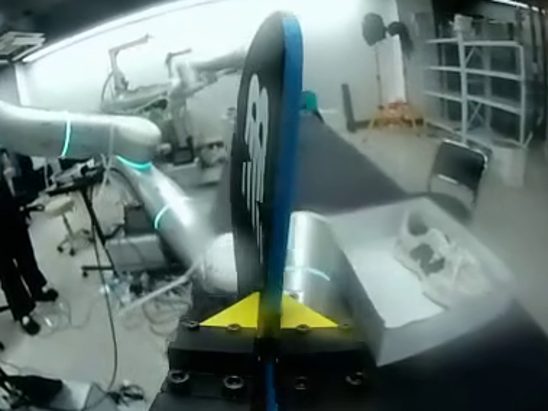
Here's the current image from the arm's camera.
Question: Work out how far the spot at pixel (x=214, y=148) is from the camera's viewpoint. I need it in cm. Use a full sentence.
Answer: The spot at pixel (x=214, y=148) lies at roughly 444.6 centimetres from the camera.

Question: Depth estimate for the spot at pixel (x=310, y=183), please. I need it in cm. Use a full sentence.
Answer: Measured from the camera, the spot at pixel (x=310, y=183) is 121.6 centimetres away.

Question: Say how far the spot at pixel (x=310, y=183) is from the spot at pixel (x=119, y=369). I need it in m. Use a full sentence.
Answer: The straight-line distance between the spot at pixel (x=310, y=183) and the spot at pixel (x=119, y=369) is 1.356 metres.

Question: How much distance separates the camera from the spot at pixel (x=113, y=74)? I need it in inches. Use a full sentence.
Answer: From where the picture was taken, the spot at pixel (x=113, y=74) is about 66.8 inches away.

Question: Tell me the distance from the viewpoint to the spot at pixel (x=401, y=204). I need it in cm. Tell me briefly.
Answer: The depth of the spot at pixel (x=401, y=204) is 72.9 centimetres.

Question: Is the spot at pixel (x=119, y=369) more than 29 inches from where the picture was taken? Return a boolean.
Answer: true

